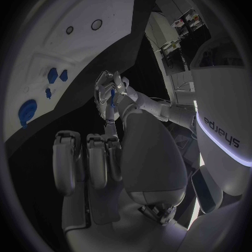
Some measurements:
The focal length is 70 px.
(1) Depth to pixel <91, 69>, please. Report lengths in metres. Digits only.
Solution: 0.224
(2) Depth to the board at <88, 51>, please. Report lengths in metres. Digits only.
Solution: 0.130
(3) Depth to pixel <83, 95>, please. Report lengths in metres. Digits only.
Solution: 0.417
